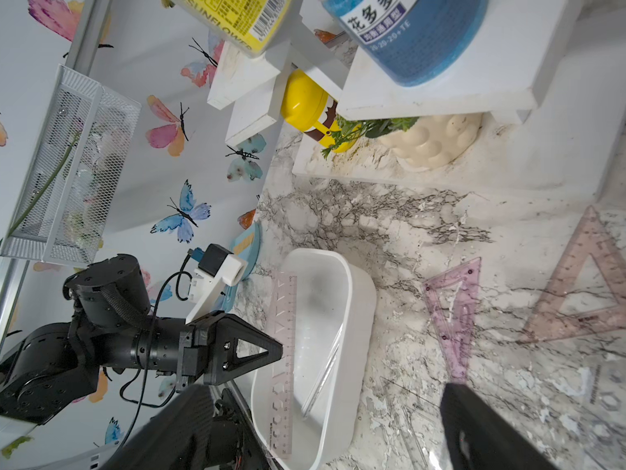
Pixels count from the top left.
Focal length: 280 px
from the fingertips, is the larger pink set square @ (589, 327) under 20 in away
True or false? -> True.
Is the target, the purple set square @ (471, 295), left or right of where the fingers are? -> Going by the photo, right.
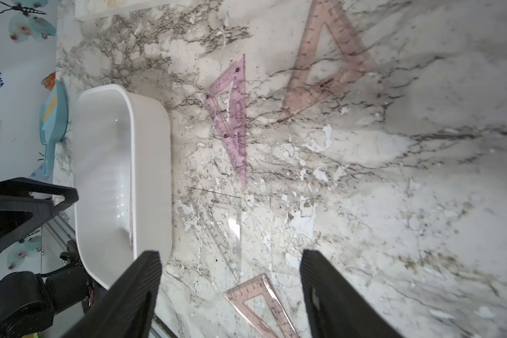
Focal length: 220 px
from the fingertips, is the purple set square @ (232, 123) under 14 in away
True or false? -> True.
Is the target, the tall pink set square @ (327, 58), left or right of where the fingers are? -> Going by the photo, right.
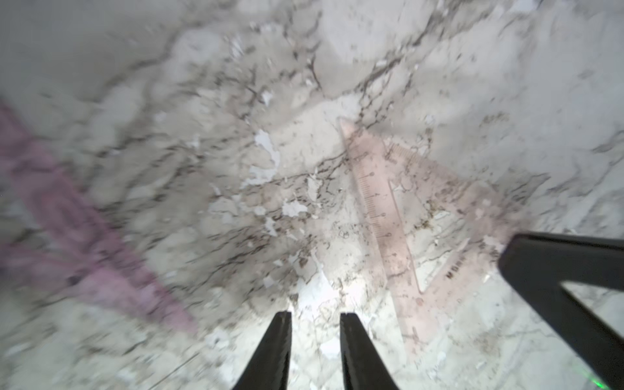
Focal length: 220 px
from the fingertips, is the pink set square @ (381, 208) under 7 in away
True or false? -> True.
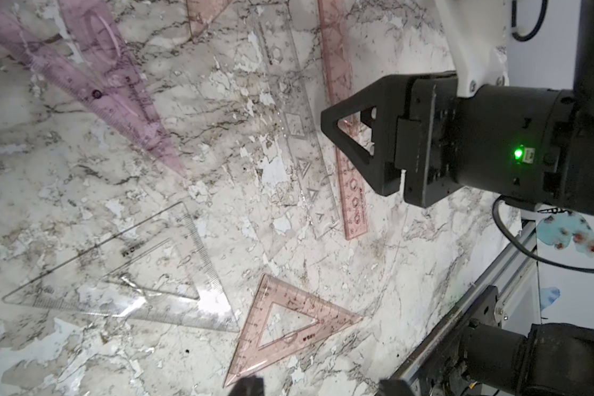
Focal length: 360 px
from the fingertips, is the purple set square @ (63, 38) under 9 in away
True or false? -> True.
